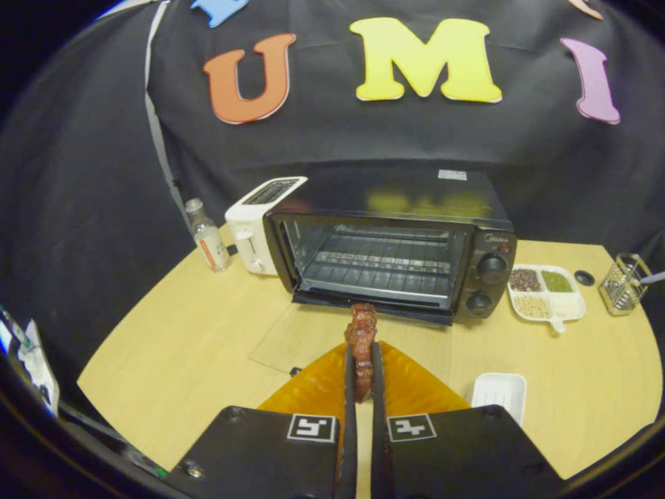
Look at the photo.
> Depth of the light wooden desk at (181, 352) from the viewer? Reply in plain English.
The picture puts the light wooden desk at (181, 352) at a depth of 38.2 cm.
> Depth of the spot at pixel (443, 175) from the viewer? Reply in plain English.
The picture puts the spot at pixel (443, 175) at a depth of 40.8 cm.
> Depth of the spot at pixel (365, 221) from the viewer? Reply in plain English.
The picture puts the spot at pixel (365, 221) at a depth of 31.0 cm.
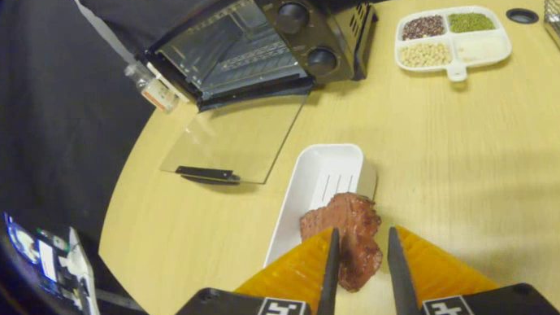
> Depth of the round pale wooden table at (527, 157) from the viewer? Reply in plain English.
The picture puts the round pale wooden table at (527, 157) at a depth of 16.1 cm.
> Depth of the black toaster oven at (266, 43) from the viewer? Reply in plain English.
The picture puts the black toaster oven at (266, 43) at a depth of 46.5 cm.
> Depth of the white rectangular plastic tray at (320, 181) from the viewer? Reply in plain English.
The picture puts the white rectangular plastic tray at (320, 181) at a depth of 27.1 cm.
